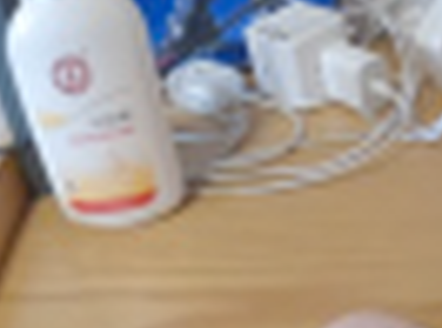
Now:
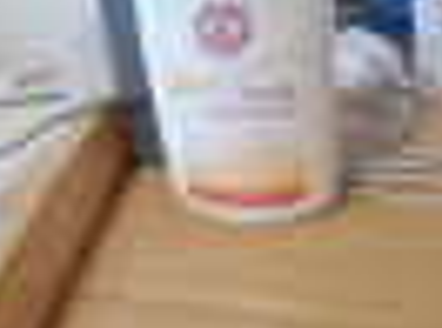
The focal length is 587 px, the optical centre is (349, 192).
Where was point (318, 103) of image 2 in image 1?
[152, 123]
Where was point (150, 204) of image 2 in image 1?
[47, 222]
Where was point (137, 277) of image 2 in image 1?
[39, 279]
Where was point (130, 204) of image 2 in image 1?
[32, 225]
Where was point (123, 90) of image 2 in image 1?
[16, 137]
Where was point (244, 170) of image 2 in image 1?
[106, 183]
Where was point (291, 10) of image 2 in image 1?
[117, 54]
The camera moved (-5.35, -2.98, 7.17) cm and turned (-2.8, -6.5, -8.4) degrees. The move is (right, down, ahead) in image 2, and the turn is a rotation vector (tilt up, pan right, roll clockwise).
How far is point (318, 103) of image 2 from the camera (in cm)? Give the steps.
Match in image 1: (152, 123)
Lens distortion: too large to triangulate
Estimated depth ≈ 25.6 cm
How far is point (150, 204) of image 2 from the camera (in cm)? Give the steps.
Match in image 1: (47, 222)
Lens distortion: too large to triangulate
Estimated depth ≈ 31.2 cm
